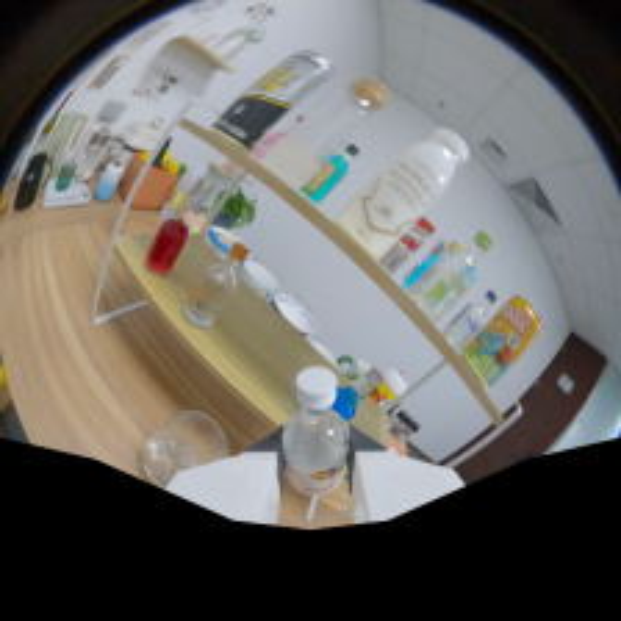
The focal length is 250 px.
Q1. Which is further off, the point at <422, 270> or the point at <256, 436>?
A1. point at <256, 436>

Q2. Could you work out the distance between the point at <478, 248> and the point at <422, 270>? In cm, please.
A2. 10.2

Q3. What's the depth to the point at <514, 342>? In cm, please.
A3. 16.6

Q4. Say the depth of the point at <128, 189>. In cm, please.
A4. 51.0

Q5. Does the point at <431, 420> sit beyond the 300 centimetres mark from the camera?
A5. no

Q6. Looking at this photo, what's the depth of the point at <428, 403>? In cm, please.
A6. 213.5

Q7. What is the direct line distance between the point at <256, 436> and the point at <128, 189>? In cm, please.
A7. 77.2

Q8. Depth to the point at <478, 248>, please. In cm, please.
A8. 17.6

